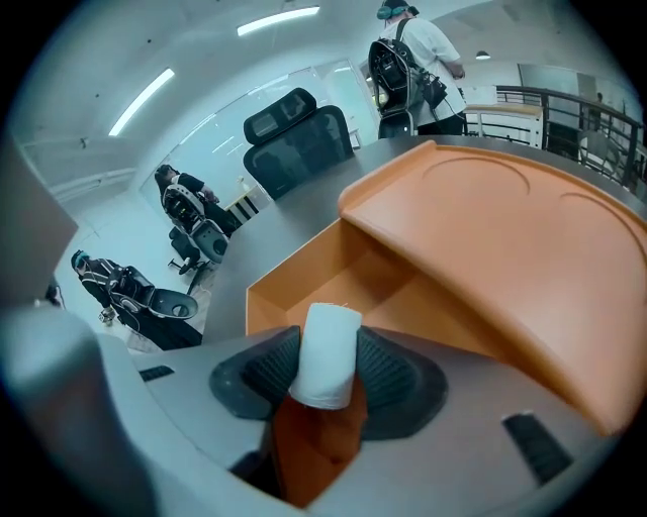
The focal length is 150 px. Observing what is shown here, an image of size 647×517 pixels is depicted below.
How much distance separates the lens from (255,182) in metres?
2.84

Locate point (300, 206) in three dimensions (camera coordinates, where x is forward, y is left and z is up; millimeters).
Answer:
(397, 67, 133)

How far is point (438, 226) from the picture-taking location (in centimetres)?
7.6

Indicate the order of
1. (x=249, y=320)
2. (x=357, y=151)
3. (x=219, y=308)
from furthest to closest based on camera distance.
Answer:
(x=357, y=151), (x=219, y=308), (x=249, y=320)

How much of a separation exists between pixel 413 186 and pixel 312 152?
26.92 inches

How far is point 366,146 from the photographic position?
600mm

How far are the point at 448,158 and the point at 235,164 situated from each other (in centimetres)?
349.8

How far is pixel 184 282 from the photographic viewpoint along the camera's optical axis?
8.291ft

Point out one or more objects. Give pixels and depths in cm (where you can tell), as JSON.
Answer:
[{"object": "white roll", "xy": [327, 347], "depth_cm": 9.3}, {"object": "flat orange lid", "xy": [505, 242]}]

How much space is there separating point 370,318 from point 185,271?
3876mm

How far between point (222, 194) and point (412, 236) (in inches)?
141.63

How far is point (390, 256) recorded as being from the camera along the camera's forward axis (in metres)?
0.14

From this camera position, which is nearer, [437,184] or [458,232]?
[458,232]

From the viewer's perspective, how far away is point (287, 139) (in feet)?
1.95

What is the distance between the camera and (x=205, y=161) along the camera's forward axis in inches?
87.69

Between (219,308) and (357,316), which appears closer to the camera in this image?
(357,316)

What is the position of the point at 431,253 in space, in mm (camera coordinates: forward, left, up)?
(68, -53, 1)

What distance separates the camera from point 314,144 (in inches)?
24.12
